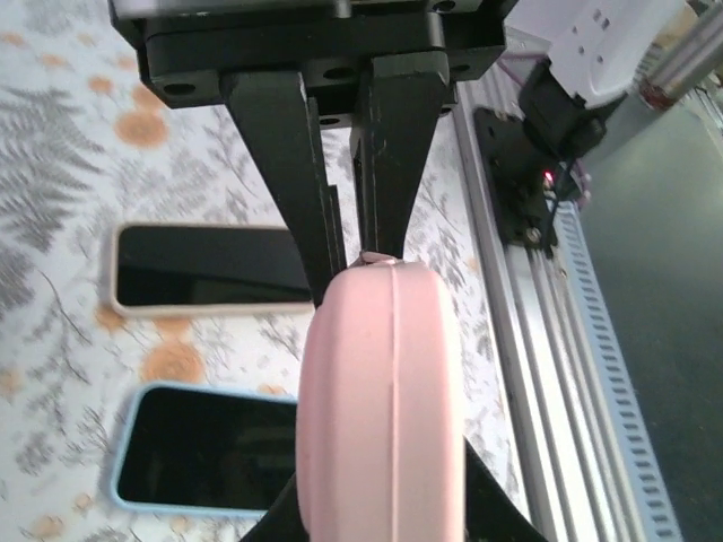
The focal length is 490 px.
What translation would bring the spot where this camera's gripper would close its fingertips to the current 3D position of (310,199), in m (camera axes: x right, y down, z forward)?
(-0.018, -0.052, 0.029)

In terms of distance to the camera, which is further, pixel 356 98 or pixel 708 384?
pixel 708 384

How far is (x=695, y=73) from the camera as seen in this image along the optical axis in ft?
2.373

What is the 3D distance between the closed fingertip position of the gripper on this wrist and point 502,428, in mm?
339

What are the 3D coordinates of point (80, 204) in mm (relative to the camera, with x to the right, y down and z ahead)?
(-209, -49, 370)

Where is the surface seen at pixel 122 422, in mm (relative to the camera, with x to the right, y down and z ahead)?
(-149, 95, 309)

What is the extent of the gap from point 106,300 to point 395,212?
28.5cm

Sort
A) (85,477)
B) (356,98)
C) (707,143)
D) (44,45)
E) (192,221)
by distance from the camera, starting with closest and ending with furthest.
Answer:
(356,98) → (85,477) → (192,221) → (44,45) → (707,143)

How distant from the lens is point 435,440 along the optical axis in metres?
0.062

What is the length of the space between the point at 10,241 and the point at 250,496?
0.236 meters

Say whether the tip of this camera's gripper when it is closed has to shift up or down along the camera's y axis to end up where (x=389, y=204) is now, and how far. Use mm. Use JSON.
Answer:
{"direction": "up", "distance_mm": 51}

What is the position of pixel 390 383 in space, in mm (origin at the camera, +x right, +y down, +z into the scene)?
(4, 15, 64)

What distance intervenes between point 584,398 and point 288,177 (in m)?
0.413

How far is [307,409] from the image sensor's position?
69 millimetres

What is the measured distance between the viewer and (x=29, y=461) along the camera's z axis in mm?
284

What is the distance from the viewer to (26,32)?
1.410 ft

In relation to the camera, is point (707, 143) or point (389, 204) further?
point (707, 143)

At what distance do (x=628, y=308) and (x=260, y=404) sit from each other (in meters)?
0.408

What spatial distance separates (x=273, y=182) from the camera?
0.400 ft

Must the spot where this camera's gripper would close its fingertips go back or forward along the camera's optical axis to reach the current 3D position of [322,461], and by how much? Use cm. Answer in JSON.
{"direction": "back", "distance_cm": 3.2}

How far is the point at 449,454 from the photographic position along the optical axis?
0.205ft

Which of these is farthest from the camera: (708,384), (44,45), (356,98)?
(708,384)

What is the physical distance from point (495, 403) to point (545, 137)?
262 millimetres

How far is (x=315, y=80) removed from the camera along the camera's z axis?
0.125 metres

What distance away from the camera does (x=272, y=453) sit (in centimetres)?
32.0

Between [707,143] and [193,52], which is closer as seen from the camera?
[193,52]

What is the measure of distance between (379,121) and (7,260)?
0.322m
